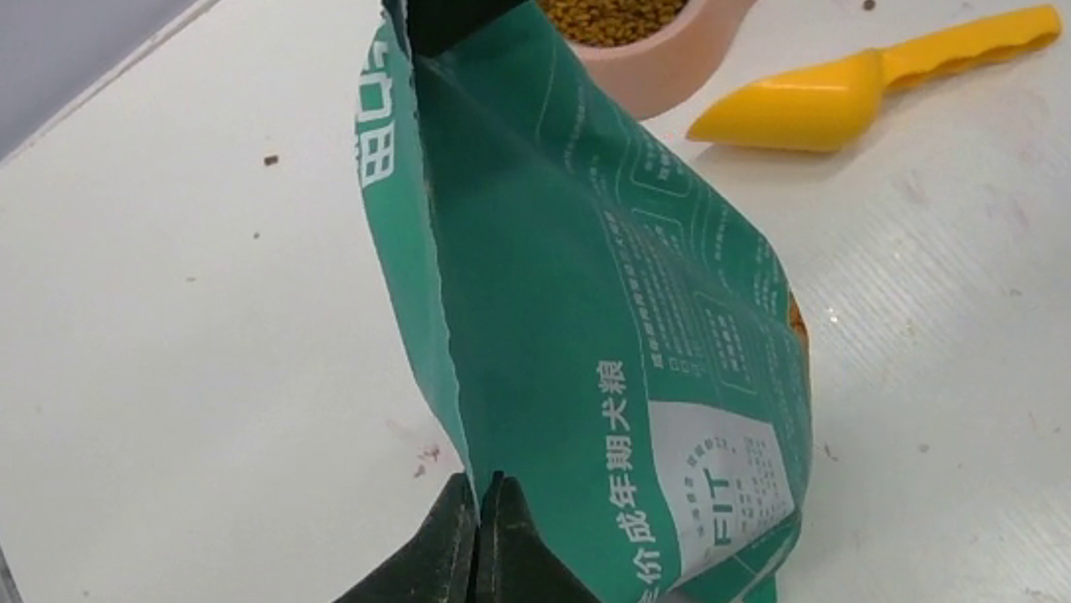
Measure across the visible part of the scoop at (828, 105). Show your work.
Real span ~ 22.3 cm
Edges: (705, 141), (1050, 43)
Span in pixels = sqrt((1050 - 705)**2 + (141 - 43)**2) = 359 px
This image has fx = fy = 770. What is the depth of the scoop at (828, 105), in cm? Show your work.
Distance = focal length * real span / span in pixels = 770 * 22.3 / 359 = 47.8 cm
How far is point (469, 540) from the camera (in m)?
0.110
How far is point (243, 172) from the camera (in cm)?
58.5
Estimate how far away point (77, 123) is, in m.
0.631
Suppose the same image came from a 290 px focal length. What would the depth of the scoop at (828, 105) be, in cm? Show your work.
Distance = focal length * real span / span in pixels = 290 * 22.3 / 359 = 18.0 cm
